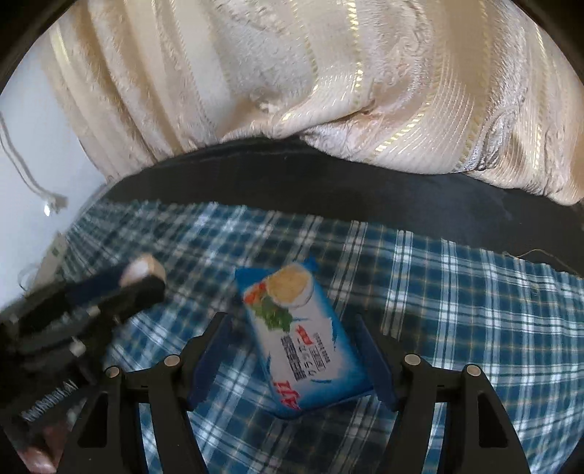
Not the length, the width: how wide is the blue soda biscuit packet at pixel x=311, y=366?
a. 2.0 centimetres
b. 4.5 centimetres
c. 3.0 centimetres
b
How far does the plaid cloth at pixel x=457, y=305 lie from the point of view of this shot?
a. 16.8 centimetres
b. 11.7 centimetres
b
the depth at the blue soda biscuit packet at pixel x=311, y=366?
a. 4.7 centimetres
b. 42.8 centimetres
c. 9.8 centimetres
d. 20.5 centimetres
c
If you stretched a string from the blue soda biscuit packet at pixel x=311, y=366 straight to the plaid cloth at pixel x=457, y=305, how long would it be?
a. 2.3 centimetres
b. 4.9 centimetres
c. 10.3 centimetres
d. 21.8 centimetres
c
